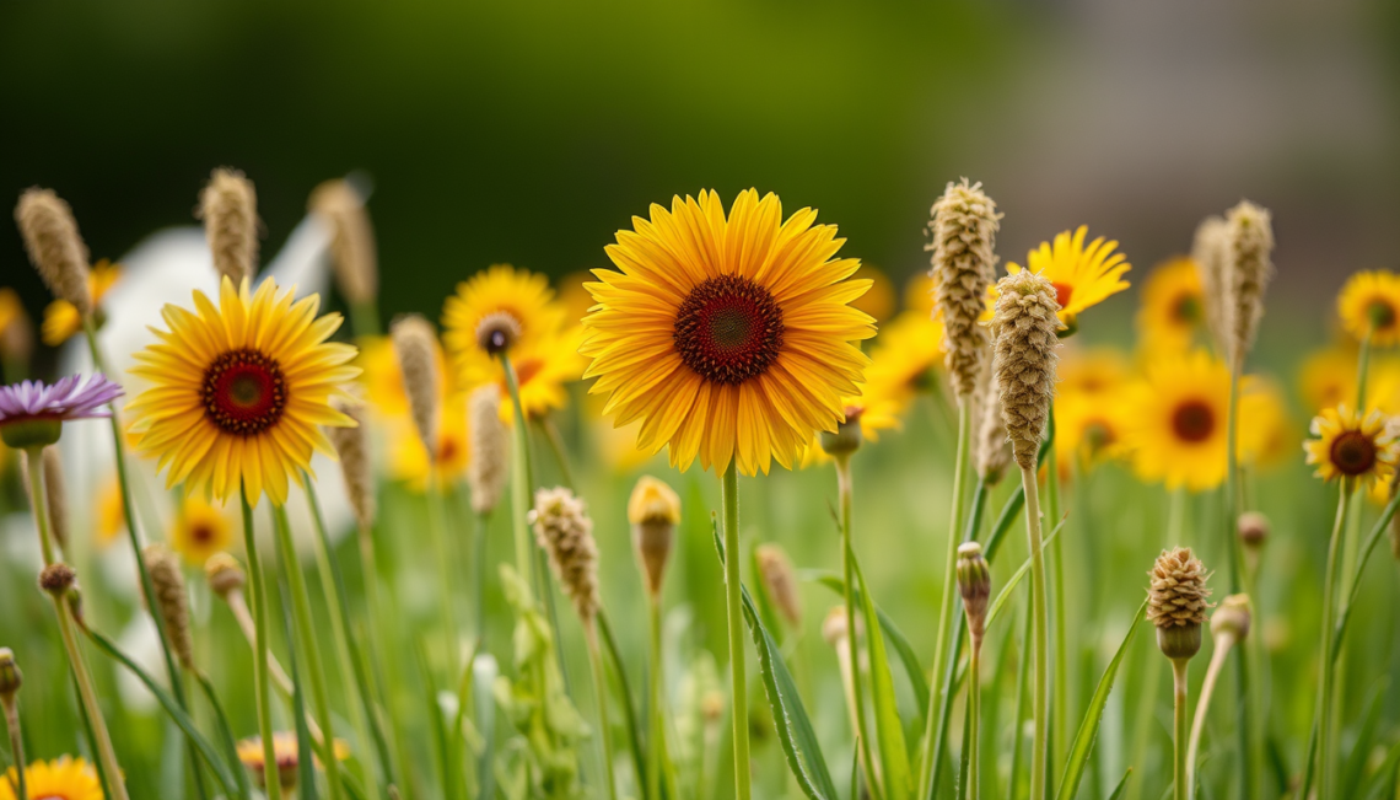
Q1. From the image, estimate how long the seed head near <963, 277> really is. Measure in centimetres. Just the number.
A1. 5.6

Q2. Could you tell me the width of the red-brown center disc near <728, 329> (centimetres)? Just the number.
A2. 2.7

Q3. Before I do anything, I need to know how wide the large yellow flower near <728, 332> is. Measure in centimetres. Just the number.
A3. 6.9

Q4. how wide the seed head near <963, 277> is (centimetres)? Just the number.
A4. 1.6

